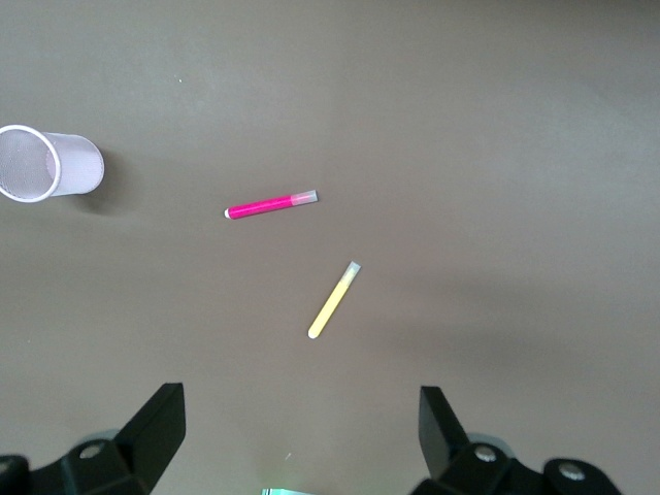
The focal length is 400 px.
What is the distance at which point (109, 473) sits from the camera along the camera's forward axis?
0.098 metres

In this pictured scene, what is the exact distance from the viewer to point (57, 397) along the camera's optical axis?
25.55 inches

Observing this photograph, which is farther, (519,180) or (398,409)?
(398,409)

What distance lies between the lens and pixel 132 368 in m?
0.634

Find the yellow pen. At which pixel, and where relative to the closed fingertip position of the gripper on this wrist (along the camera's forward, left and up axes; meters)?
(335, 299), offset (0.429, -0.015, -0.015)

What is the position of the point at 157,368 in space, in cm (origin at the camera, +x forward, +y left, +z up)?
(63.3, 28.0, -19.1)

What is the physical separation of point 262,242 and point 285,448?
1.134 feet

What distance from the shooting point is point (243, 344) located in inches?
24.41

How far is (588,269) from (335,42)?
1.582 ft

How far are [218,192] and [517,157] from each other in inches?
16.68

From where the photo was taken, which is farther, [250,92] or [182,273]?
[182,273]

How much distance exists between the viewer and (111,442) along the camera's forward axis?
0.361 ft

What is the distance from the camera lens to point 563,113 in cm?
53.7

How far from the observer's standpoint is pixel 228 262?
23.38 inches

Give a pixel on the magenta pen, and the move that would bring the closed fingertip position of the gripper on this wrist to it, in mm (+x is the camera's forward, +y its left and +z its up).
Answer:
(270, 206), offset (405, 77, 120)

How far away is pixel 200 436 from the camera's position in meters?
0.656

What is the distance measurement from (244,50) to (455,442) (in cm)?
55.2

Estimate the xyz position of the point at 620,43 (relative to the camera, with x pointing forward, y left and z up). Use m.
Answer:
(0.518, -0.377, 0.269)
